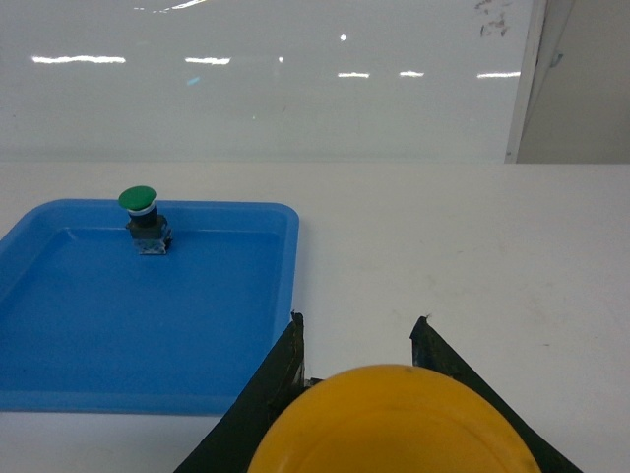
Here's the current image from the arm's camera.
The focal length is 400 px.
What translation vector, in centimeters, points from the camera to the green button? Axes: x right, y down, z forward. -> (-19.4, -5.1, 40.9)
